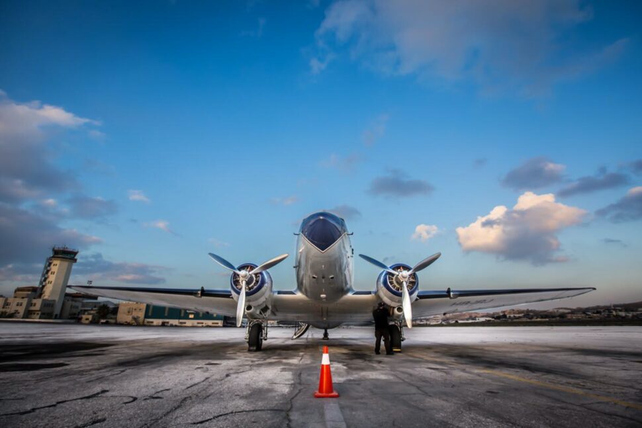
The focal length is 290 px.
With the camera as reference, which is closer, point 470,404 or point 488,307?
point 470,404

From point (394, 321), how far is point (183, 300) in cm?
1027

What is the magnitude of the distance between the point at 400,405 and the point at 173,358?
7944 mm

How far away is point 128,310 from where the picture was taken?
247 feet

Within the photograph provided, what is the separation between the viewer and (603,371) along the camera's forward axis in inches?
271

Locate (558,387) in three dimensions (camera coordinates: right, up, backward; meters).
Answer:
(4.18, -3.05, -5.16)

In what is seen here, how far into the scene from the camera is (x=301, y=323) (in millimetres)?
19828

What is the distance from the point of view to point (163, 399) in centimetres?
423

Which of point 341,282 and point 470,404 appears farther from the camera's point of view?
point 341,282

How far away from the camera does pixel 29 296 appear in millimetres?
75500

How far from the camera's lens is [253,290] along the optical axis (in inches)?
448

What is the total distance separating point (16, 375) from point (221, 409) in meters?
5.31

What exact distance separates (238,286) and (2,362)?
647cm

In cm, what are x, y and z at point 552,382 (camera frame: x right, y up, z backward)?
(440, -321, -557)

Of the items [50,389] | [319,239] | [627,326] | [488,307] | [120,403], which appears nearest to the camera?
[120,403]

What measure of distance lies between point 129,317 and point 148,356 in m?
81.2

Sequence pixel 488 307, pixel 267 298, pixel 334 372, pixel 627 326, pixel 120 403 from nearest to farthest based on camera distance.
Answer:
pixel 120 403 < pixel 334 372 < pixel 267 298 < pixel 488 307 < pixel 627 326

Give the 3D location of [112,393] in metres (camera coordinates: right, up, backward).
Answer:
(-3.20, -2.77, -4.50)

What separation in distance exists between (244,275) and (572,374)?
9.85 metres

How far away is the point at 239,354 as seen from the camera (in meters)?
10.5

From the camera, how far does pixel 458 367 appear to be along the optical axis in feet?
24.7

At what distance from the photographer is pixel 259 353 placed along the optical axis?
1110 cm

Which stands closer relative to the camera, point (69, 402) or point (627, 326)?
point (69, 402)
